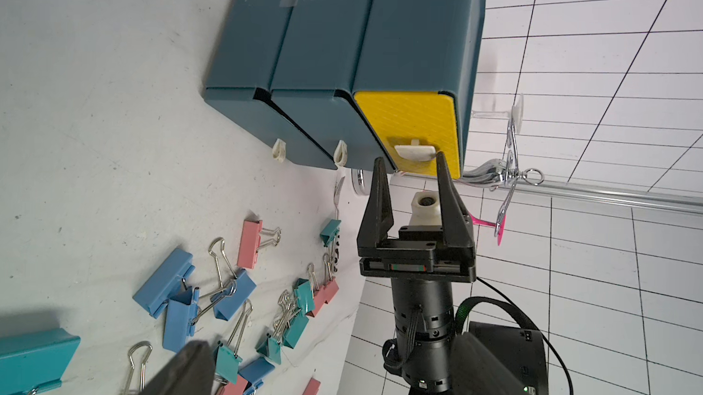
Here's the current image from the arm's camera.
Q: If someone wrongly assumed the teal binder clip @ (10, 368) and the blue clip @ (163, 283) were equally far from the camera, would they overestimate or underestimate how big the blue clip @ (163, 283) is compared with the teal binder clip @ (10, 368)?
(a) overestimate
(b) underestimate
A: b
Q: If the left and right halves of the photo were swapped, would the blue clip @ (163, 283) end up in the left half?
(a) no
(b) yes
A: a
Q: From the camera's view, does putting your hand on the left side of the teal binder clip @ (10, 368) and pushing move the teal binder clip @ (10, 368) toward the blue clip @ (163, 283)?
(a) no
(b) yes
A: b
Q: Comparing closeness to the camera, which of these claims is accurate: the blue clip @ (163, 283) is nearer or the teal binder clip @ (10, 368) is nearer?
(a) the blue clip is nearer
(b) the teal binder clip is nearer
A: b
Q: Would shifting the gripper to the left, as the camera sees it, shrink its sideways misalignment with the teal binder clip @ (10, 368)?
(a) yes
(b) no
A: a
